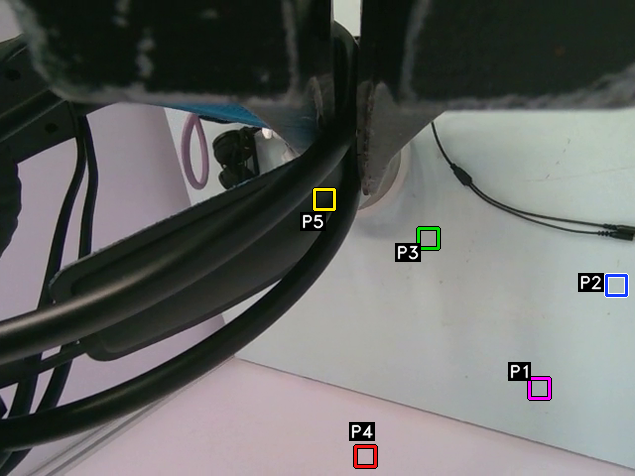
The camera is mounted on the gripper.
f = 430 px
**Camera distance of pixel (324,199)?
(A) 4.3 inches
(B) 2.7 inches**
(A)

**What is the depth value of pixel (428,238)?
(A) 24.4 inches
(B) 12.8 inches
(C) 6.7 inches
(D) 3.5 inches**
(A)

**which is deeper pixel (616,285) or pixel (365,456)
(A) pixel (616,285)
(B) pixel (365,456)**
(B)

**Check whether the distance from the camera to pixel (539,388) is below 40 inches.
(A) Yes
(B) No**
(A)

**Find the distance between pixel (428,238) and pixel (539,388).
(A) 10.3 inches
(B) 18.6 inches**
(A)

